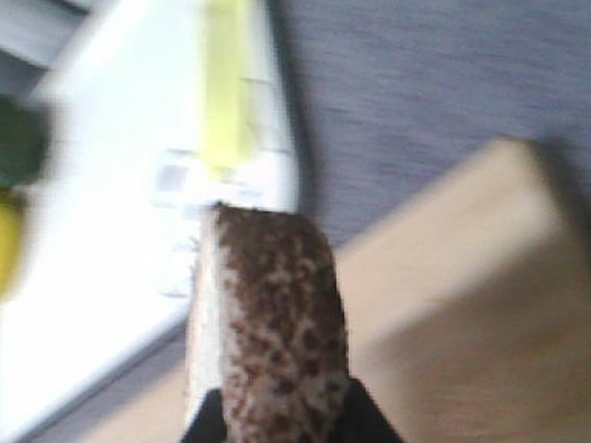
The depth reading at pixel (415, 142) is 30 cm.
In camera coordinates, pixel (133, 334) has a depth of 42 cm.
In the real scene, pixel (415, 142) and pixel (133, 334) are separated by 20 cm, point to point.
